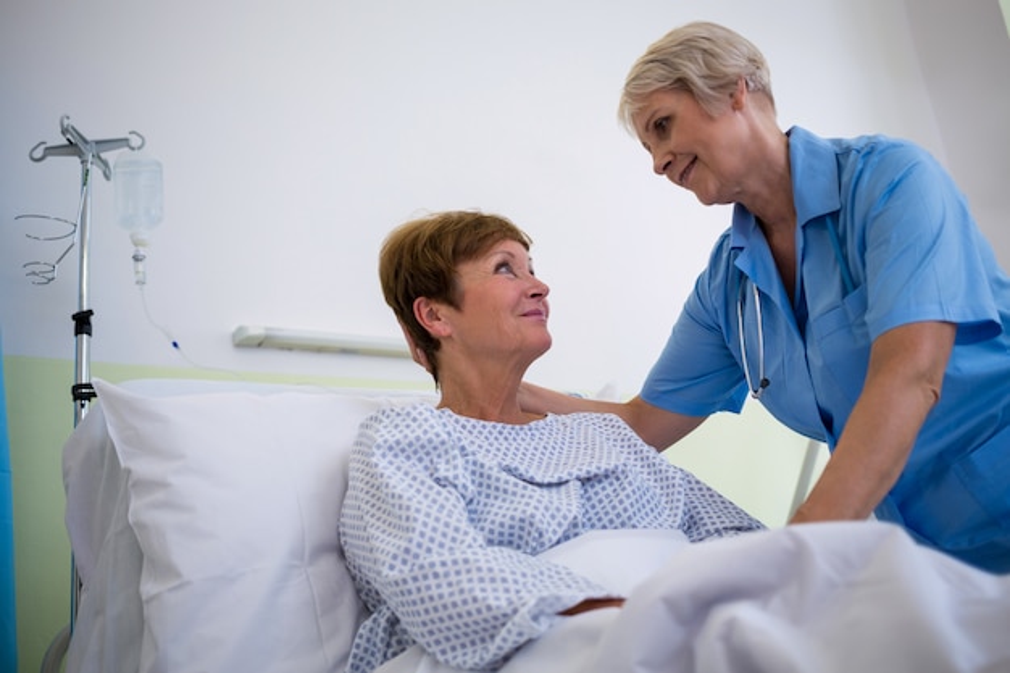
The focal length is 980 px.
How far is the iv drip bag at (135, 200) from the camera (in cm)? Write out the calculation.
Endpoints: (138, 153), (138, 237)
Physical size ≈ 19.0 cm
Apparent size = 237 - 153 = 84 px
Depth = focal length * physical size / apparent size = 980 * 19.0 / 84 = 221.7 cm
